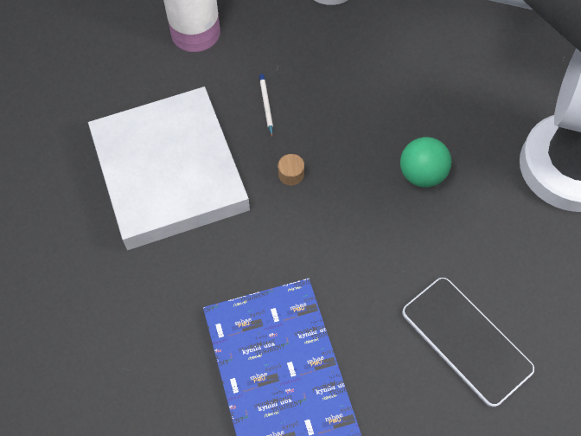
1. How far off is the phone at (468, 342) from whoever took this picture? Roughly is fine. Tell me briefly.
Looks like 92 centimeters.
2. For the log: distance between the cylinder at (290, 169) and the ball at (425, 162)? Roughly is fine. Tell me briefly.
Estimated: 18 centimeters.
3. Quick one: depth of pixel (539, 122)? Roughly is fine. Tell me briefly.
About 103 centimeters.
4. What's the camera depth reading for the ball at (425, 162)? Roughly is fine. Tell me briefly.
The depth is 97 centimeters.
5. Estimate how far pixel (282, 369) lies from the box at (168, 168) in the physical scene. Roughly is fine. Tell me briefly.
31 centimeters
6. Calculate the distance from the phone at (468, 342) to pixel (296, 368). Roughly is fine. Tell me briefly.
Roughly 21 centimeters.
